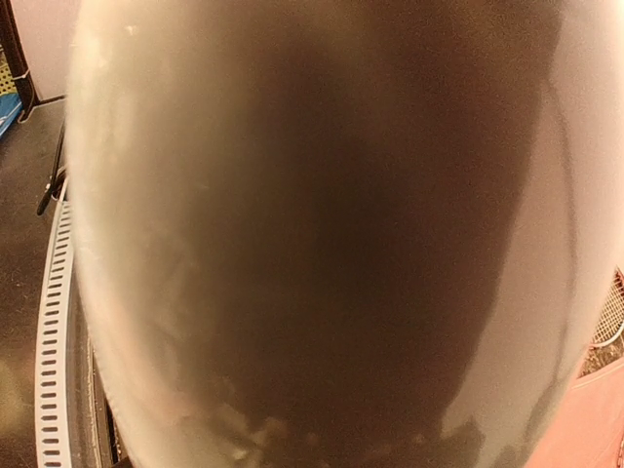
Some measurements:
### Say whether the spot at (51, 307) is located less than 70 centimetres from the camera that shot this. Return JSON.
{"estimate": true}

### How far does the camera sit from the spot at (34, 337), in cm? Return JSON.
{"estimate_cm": 25.1}

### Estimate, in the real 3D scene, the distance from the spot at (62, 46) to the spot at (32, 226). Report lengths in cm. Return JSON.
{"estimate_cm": 42.0}

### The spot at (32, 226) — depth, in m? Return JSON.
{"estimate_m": 0.334}

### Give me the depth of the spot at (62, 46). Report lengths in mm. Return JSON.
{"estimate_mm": 478}

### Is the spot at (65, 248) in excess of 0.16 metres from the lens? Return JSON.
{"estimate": true}

